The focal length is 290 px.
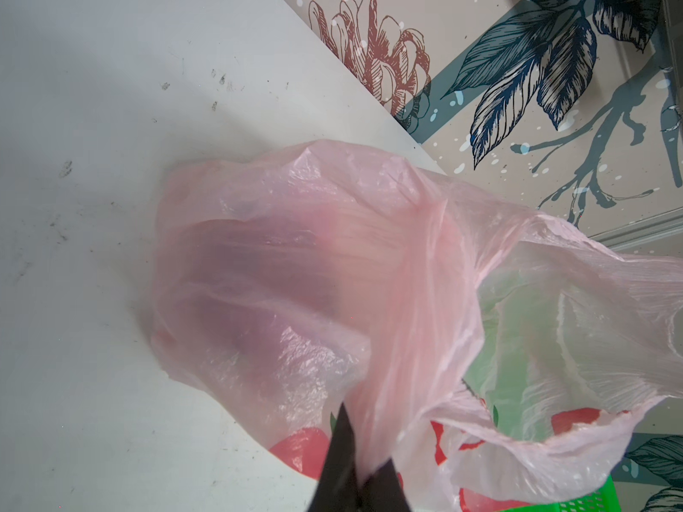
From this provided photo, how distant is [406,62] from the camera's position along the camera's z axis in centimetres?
48.0

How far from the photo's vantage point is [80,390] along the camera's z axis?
16.5 centimetres

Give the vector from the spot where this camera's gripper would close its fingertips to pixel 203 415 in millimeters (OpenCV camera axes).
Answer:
(-95, 50, 104)

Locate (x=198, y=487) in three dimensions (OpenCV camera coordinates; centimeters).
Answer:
(-8.8, 13.4, 18.6)

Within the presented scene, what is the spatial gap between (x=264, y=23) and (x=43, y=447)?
429mm

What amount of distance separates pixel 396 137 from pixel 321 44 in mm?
187

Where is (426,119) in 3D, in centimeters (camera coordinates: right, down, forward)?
(17.0, -25.4, 55.8)

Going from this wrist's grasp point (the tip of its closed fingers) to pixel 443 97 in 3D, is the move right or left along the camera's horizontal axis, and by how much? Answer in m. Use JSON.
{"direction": "right", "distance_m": 0.188}

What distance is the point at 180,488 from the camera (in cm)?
18.0

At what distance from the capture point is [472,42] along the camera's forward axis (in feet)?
1.468

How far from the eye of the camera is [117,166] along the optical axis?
210 mm

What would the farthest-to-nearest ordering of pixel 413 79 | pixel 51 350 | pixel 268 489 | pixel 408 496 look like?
1. pixel 413 79
2. pixel 268 489
3. pixel 51 350
4. pixel 408 496

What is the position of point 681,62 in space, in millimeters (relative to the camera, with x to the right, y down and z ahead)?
(397, -210, 310)

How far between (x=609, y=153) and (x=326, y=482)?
79.9 centimetres

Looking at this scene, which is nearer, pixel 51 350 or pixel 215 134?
pixel 51 350

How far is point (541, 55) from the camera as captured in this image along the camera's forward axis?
1.478ft

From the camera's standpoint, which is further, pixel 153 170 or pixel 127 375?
pixel 153 170

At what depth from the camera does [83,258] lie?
0.600ft

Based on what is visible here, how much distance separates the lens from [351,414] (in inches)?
3.33

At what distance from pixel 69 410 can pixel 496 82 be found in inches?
25.48

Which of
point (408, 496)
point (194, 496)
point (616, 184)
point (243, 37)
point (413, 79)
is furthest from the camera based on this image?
point (616, 184)

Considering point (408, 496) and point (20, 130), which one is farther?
point (20, 130)

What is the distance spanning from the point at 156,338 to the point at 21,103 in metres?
0.160

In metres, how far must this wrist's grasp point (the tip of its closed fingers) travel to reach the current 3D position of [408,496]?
0.030

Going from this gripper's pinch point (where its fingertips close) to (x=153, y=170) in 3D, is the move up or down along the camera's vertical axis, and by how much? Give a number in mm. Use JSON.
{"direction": "up", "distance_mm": 110}

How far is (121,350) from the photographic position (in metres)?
0.182

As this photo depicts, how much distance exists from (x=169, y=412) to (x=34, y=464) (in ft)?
0.185
